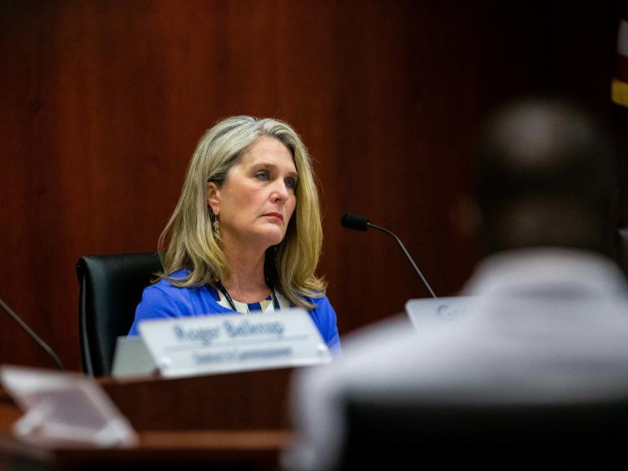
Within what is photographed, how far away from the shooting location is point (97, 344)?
5563 millimetres

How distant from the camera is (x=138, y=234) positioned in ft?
27.3

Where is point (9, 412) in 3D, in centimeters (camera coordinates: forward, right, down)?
(332, -56, 33)

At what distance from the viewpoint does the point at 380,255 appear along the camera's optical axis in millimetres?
9018

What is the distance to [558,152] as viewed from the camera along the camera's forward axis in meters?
2.01

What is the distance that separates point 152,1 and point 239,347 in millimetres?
4679

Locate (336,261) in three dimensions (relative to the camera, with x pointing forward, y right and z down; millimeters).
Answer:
(8923, 114, 130)

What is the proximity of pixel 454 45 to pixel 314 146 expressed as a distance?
988 millimetres

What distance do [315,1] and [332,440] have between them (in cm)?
718

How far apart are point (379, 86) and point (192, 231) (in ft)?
9.58

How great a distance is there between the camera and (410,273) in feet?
29.8

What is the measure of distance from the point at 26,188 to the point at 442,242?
88.6 inches

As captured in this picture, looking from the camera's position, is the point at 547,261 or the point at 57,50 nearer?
the point at 547,261

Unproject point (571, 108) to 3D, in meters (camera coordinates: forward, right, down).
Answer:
(2.17, 0.31, -0.15)

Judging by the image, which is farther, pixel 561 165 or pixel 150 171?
pixel 150 171

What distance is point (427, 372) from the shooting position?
188cm

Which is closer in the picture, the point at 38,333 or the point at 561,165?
the point at 561,165

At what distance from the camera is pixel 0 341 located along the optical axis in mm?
8039

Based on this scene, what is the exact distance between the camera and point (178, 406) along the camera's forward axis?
13.4 ft

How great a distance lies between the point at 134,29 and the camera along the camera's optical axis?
840 cm

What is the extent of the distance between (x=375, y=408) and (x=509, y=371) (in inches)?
5.8
